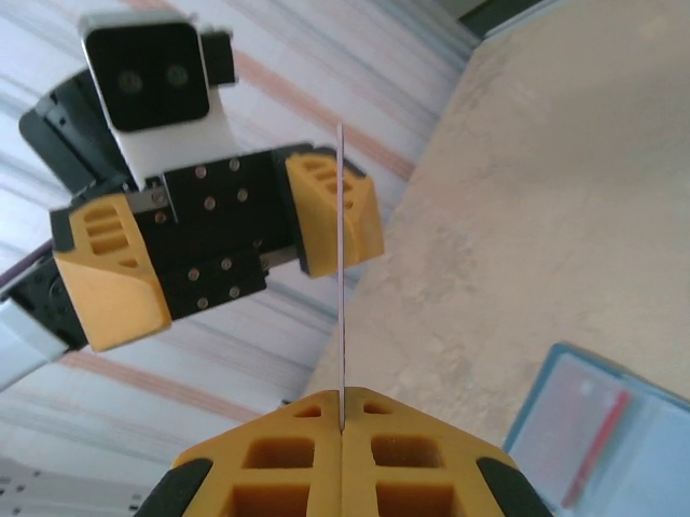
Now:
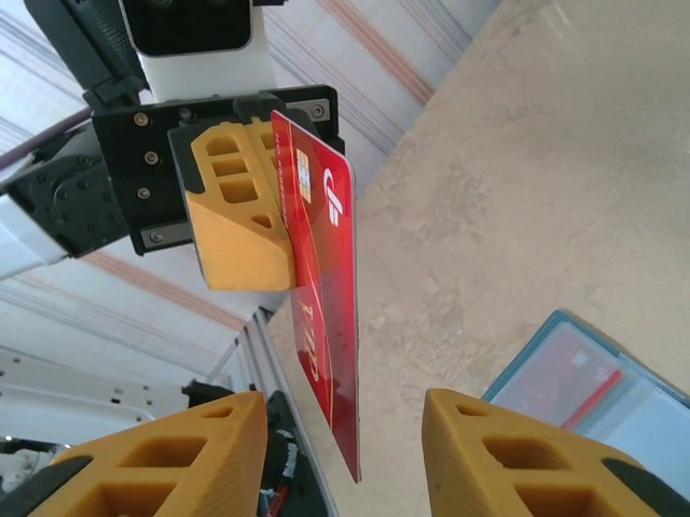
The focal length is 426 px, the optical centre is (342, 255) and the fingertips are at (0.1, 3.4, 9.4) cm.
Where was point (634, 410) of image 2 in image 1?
[648, 432]
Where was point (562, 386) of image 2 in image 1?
[574, 420]
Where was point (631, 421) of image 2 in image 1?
[647, 445]
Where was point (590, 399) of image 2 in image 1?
[604, 428]
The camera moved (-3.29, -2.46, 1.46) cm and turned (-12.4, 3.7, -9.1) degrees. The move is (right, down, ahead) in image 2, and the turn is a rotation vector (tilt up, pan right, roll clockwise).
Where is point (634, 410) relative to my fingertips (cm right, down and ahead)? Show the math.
In image 1: (648, 432)
Lens distortion: small
Corrected for the turn = (648, 432) rotated by (12.4, -3.7, 9.1) degrees = (568, 365)
Parallax in x = 568 − 634 = -66 px
Pixels from centre = 568 − 342 = 226 px
Depth = (focal length × move right − pixels from centre × move ahead) / parallax = (426 × (-3.29) − 226 × 1.46) / (-66) = (-1401.54 − 329.96) / (-66) = -1731.5 / (-66) = 26.2 cm
Right of the camera ≈ 18.2 cm
Down from the camera ≈ 9.7 cm
From the fingertips = (right, down, depth) − fingertips = (18.2, 9.7, 26.2) − (0.1, 3.4, 9.4) = (18.1, 6.3, 16.8) cm
Would closing now pinch that exact spot? no
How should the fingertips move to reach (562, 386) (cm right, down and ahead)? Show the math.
In image 1: (574, 420)
Lens distortion: small
Corrected for the turn = (574, 420) rotated by (12.4, -3.7, 9.1) degrees = (507, 347)
Parallax in x = 507 − 562 = -55 px
Pixels from centre = 507 − 342 = 165 px
Depth = (focal length × move right − pixels from centre × move ahead) / parallax = (426 × (-3.29) − 165 × 1.46) / (-55) = (-1401.54 − 240.9) / (-55) = -1642.44 / (-55) = 29.9 cm
Right of the camera = (x − centre x) × depth / focal length = (562 − 342) × 29.9 / 426 = 15.4 cm
Down from the camera = (y − centre y) × depth / focal length = (386 − 255) × 29.9 / 426 = 9.2 cm
From the fingertips = (right, down, depth) − fingertips = (15.4, 9.2, 29.9) − (0.1, 3.4, 9.4) = (15.3, 5.8, 20.5) cm
Would closing now pinch that exact spot? no
